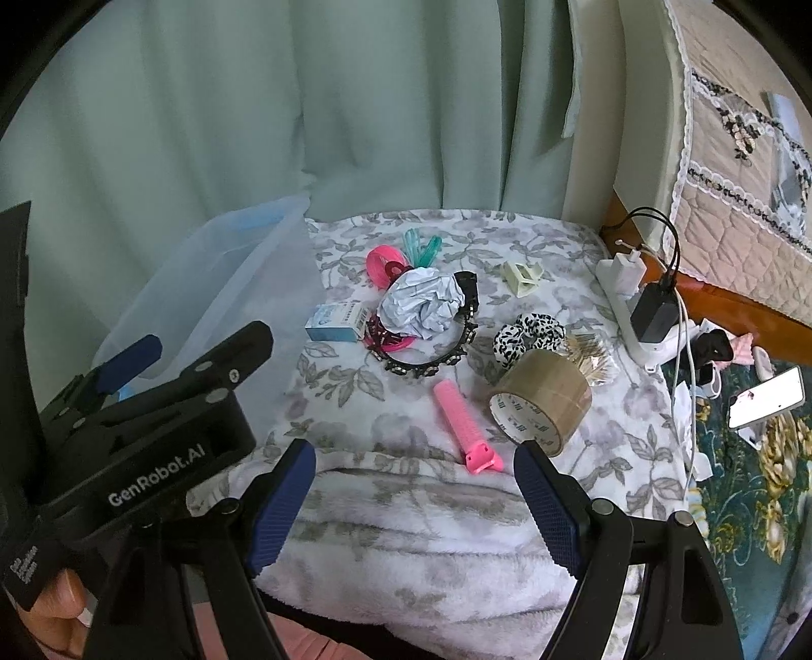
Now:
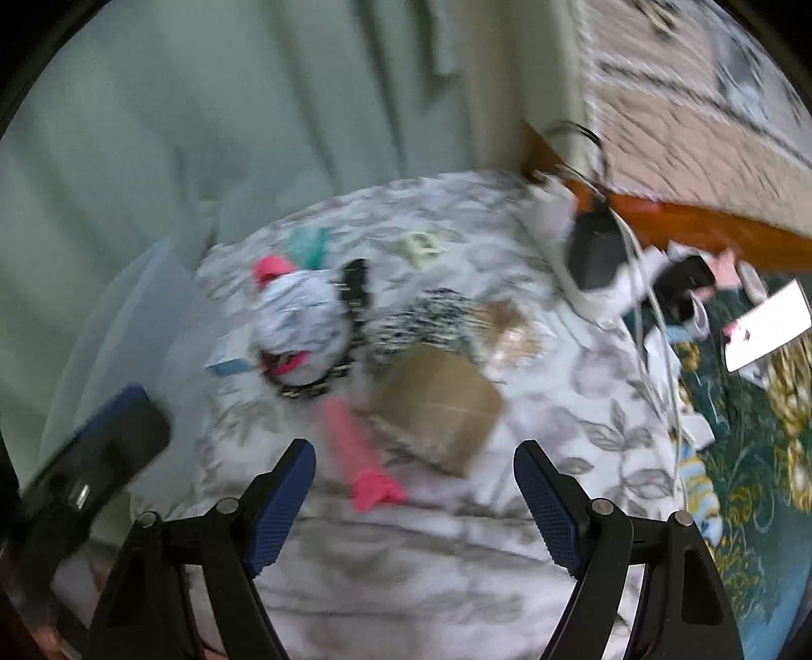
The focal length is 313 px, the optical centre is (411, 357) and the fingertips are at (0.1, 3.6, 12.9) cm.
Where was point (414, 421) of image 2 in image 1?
[544, 401]
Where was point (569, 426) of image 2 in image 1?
[619, 436]
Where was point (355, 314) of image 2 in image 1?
[470, 316]
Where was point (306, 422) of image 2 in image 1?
[414, 396]
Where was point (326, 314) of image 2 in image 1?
[452, 310]
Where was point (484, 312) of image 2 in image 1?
[571, 340]
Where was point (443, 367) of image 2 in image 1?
[563, 369]
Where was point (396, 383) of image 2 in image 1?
[528, 373]
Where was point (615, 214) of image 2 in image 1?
[676, 291]
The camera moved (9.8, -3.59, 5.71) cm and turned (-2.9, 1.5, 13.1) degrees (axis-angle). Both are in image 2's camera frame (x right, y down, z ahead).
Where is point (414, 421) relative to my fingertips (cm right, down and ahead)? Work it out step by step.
Match in image 1: (544, 401)
Lens distortion: too large to triangulate
Depth by eye ~ 17.0 cm
Right of the camera = (x - centre x) * depth / focal length = (414 - 411) * 17.0 / 313 = 0.2 cm
Down from the camera = (y - centre y) * depth / focal length = (421 - 357) * 17.0 / 313 = 3.5 cm
Offset = (right, down, depth) - fingertips = (0.2, 3.5, 17.0) - (0.1, 3.6, 12.9) = (0.1, -0.1, 4.1) cm
Between the fingers? no
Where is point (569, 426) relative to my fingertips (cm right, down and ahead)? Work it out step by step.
Match in image 1: (619, 436)
Lens distortion: significant, but it mostly cancels in the depth
Corrected for the turn = (619, 436) rotated by (2.9, -1.5, -13.1) degrees = (616, 371)
Parallax in y = 371 - 426 = -55 px
Pixels from centre = 371 - 357 = 14 px
Depth = (focal length * move down - pixels from centre * move ahead) / parallax = (313 * (-3.59) - 14 * 5.71) / (-55) = (-1123.67 - 79.94) / (-55) = -1203.61 / (-55) = 21.9 cm
Right of the camera ~ 12.4 cm
Down from the camera ~ 5.4 cm
Offset = (right, down, depth) - fingertips = (12.4, 5.4, 21.9) - (0.1, 3.6, 12.9) = (12.3, 1.8, 9.0) cm
Between the fingers? no
